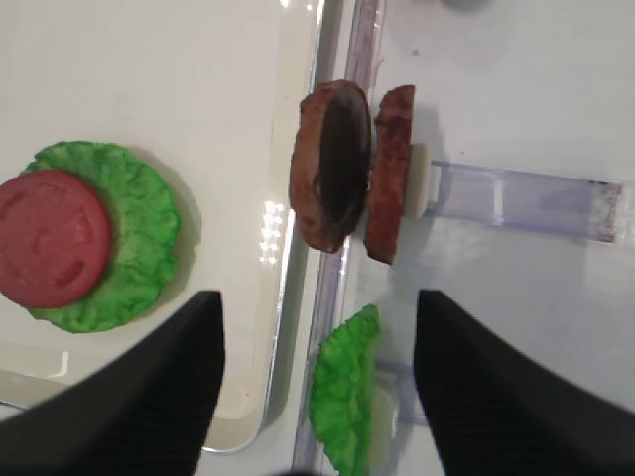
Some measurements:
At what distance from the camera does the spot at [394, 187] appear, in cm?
20.5 cm
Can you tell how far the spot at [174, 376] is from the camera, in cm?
8.2 cm
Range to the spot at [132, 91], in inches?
12.6 in
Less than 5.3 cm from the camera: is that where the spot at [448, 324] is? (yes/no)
No
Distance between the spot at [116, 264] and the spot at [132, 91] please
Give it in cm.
11.4 cm
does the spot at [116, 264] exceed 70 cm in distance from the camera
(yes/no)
No
